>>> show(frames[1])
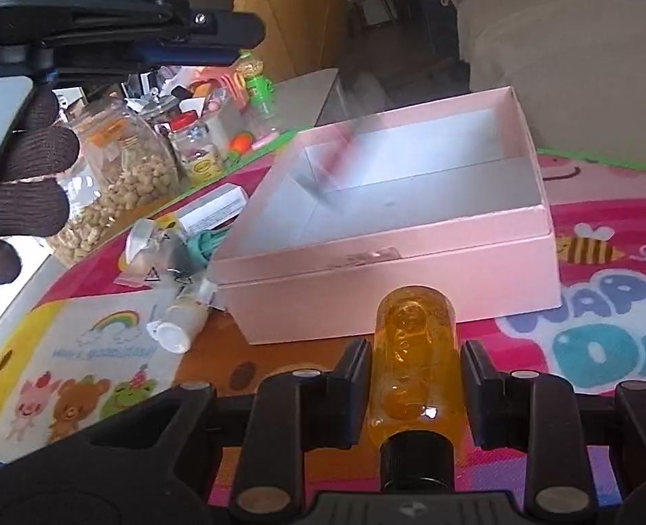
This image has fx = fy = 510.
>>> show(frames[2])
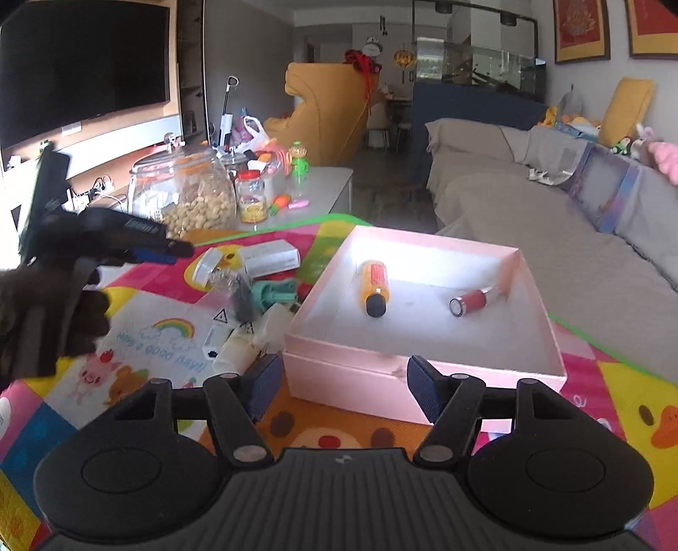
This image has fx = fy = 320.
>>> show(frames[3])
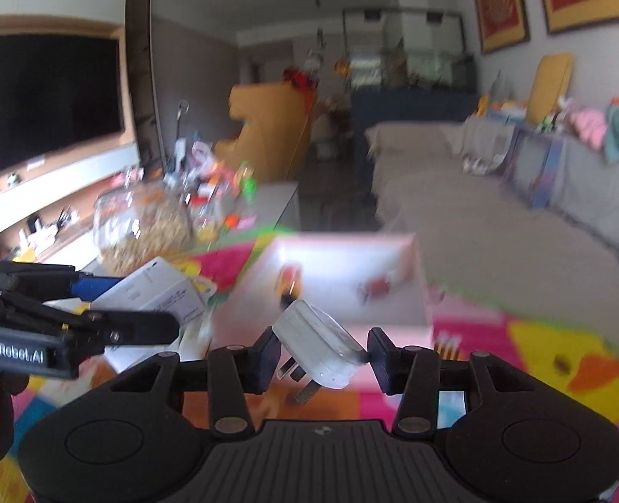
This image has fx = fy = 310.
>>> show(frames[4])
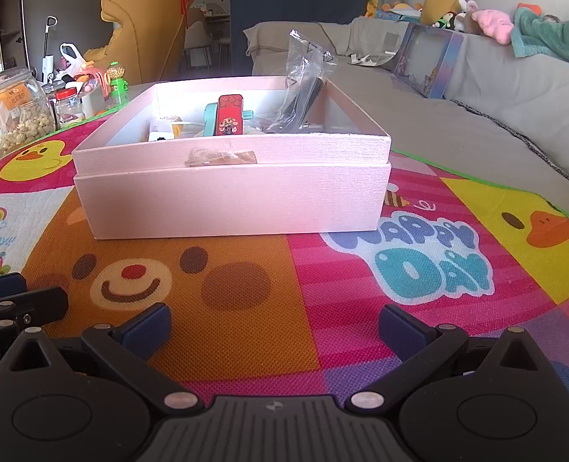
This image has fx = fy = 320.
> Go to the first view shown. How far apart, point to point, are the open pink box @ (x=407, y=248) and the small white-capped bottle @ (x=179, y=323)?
around 174 millimeters
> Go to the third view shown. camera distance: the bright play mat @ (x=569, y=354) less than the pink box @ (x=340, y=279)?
yes
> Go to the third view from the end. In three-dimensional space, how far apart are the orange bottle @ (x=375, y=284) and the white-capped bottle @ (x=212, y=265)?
around 197 millimeters
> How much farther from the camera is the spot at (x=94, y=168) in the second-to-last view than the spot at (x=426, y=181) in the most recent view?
1731 millimeters
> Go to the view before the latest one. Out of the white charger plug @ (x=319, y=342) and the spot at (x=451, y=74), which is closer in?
the white charger plug @ (x=319, y=342)
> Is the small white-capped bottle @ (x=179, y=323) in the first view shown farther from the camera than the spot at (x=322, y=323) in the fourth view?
yes
